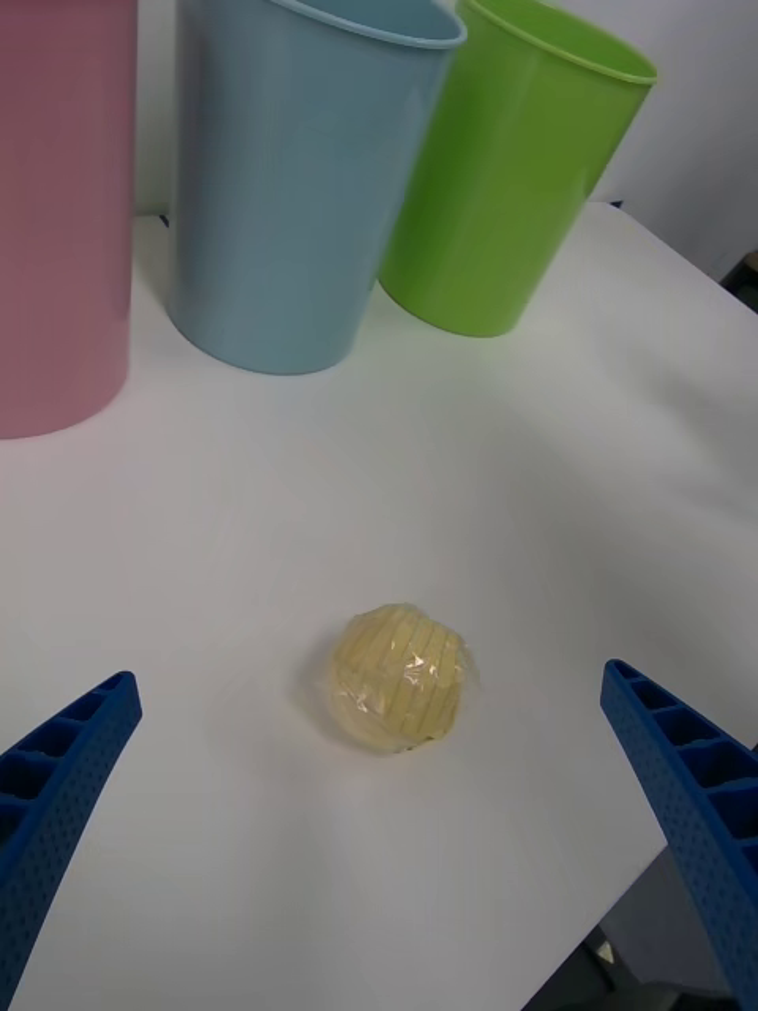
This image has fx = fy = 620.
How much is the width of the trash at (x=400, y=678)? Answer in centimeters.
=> 6.5 centimeters
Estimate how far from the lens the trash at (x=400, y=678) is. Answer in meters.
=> 0.277 meters
